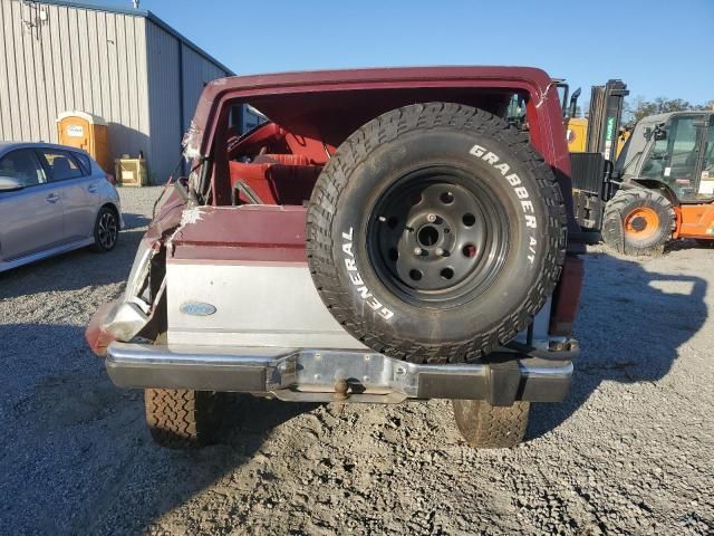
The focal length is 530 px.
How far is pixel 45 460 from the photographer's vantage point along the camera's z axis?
2.79 metres

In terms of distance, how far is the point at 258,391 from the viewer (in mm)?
2318

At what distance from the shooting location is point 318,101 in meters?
2.98

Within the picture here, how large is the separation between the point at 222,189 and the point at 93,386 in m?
1.81

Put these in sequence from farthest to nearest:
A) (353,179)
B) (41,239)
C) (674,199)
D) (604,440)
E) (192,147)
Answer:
(674,199) → (41,239) → (604,440) → (192,147) → (353,179)

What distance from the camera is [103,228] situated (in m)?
7.77

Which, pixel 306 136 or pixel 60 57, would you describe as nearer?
pixel 306 136

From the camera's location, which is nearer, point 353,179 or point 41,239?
point 353,179

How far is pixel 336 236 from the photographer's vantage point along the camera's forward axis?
2.09 meters

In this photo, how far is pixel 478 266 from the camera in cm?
222

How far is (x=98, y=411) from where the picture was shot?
3.29 metres

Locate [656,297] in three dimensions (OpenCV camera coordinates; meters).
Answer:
(3.67, 0.36, 6.47)

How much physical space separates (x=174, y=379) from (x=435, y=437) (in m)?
1.60

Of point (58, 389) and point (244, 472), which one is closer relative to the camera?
point (244, 472)

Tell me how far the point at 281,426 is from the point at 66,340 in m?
2.36

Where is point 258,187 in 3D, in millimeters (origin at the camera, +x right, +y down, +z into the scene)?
(-633, -518, 3389)

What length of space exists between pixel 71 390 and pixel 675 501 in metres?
3.62

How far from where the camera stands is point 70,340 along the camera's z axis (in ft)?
14.5

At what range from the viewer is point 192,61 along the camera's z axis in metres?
21.7

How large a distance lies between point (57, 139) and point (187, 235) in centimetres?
1785

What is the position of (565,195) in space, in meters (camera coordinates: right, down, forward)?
(0.94, -0.32, 2.39)

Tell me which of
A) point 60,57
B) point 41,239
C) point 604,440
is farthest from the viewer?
point 60,57

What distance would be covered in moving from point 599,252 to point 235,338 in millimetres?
8615
